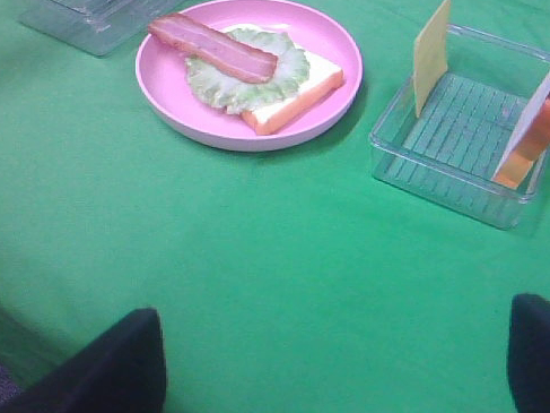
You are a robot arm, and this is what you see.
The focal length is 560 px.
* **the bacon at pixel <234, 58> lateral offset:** left by 7.7 cm
